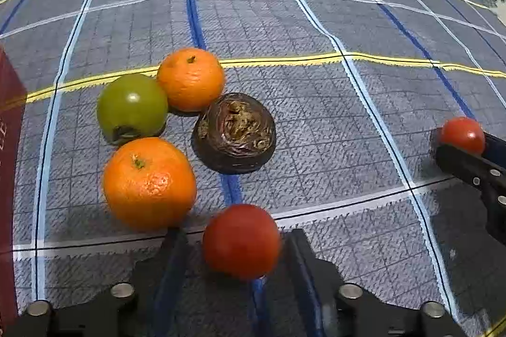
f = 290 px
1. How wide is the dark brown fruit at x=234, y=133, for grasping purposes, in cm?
That'd be about 4.1 centimeters.
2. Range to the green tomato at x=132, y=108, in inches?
Somewhere near 5.0 inches.
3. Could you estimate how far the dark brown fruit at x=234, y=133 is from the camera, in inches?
I'd say 5.1 inches.
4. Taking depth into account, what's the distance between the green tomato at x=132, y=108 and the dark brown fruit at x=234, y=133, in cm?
Around 4.9 centimeters.
